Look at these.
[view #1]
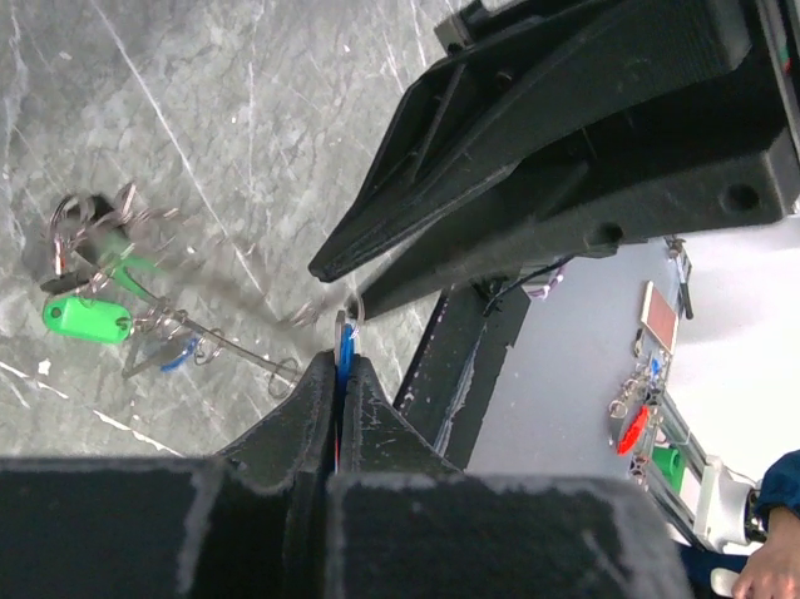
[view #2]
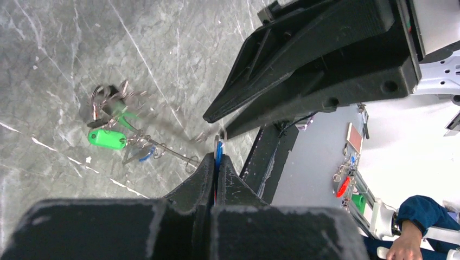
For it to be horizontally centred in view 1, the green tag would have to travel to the right.
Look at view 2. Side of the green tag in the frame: left.
